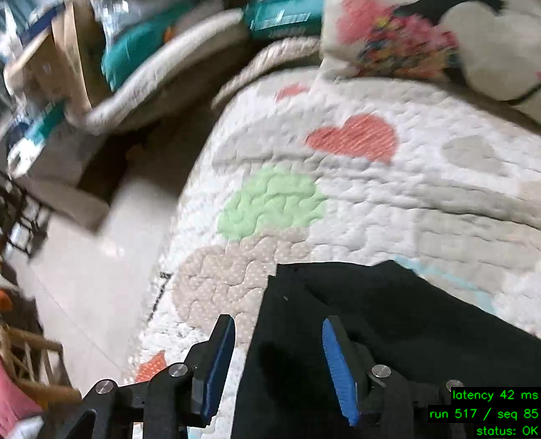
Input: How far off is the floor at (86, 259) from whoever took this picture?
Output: 88.0 centimeters
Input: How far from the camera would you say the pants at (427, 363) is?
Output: 12.3 centimeters
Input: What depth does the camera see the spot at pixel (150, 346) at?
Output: 21.8 centimeters
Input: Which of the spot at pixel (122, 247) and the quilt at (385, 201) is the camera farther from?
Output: the spot at pixel (122, 247)
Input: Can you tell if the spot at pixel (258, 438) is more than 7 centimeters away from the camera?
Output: yes
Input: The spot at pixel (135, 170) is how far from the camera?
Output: 103.5 centimeters
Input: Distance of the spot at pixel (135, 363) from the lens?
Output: 22.2 centimeters
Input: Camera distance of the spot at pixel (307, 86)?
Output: 31.1 centimeters
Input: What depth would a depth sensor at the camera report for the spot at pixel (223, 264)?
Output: 22.4 centimeters
